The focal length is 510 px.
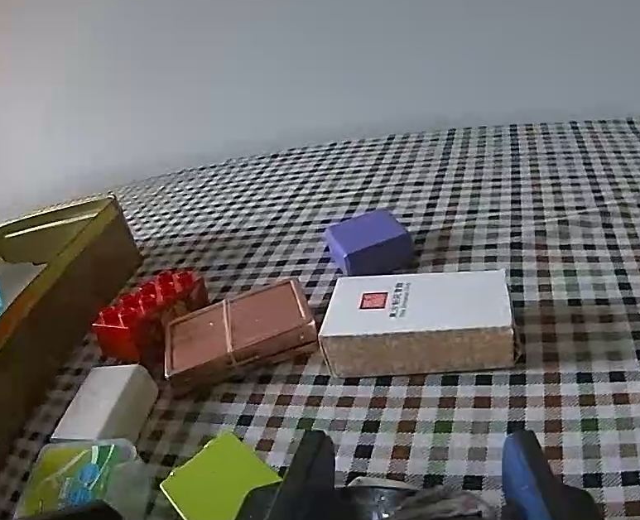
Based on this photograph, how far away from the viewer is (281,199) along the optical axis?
1.267 feet

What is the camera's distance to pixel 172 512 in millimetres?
169

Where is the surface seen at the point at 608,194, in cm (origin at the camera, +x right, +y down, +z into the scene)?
(18.3, -4.7, 28.8)

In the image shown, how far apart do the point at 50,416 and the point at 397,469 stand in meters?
0.188

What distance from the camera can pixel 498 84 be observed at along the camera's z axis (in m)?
0.416

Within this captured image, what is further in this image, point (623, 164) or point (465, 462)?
point (623, 164)

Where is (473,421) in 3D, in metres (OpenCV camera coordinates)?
(0.055, 0.059, 0.171)

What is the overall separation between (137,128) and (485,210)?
401 millimetres

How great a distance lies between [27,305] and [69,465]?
12.0cm

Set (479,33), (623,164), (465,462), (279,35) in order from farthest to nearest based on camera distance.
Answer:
(279,35) > (479,33) > (623,164) > (465,462)

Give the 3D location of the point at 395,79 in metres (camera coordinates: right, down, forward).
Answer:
(0.063, -0.165, 0.439)

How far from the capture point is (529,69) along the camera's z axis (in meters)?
0.401

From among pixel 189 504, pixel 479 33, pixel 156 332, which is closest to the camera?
pixel 189 504

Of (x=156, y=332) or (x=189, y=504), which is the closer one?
(x=189, y=504)

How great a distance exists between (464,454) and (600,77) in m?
0.381

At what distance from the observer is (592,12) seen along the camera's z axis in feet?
1.174

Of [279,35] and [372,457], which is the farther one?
[279,35]

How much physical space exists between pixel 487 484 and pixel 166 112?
19.08 inches

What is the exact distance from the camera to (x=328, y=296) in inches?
10.31

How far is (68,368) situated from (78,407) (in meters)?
0.076

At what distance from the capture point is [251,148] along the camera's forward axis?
20.17 inches

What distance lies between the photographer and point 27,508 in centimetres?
15.3

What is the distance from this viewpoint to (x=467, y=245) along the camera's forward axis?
0.266 m
